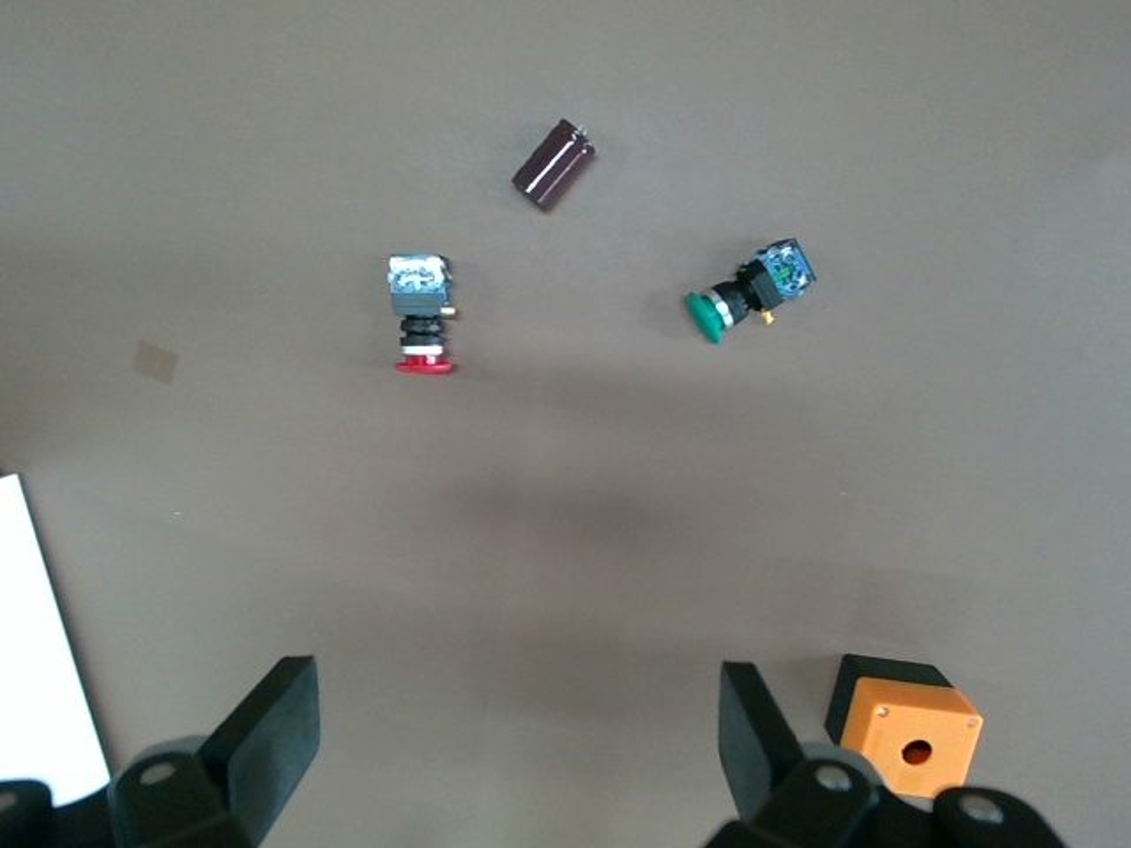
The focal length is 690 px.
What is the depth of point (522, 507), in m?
0.51
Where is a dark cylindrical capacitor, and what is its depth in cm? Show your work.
Pixel: (559, 159)
Opposite edges: (529, 196), (583, 131)
Size in the image = √((583 - 529)² + (196 - 131)²) = 85 px
Physical size ≈ 5.3 cm
Depth = focal length × physical size / size in the image = 690 × 5.3 / 85 = 43.0 cm
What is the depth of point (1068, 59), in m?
0.43
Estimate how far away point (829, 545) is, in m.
0.51
